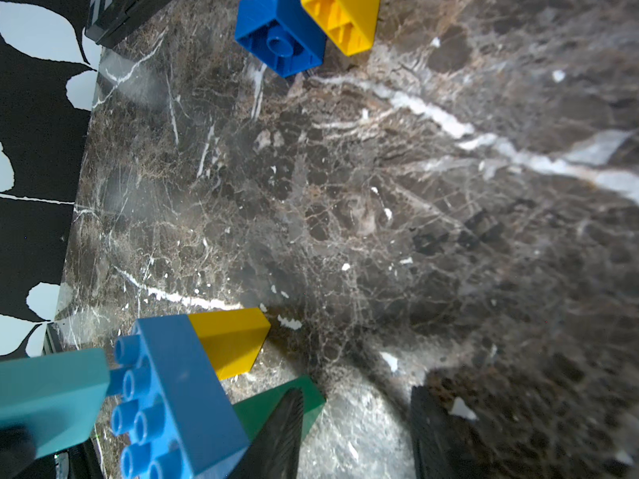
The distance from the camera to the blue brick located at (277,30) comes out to 0.128m.
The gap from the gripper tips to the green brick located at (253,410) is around 0.041m.
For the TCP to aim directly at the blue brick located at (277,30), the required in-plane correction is 0.037m left and 0.116m up.
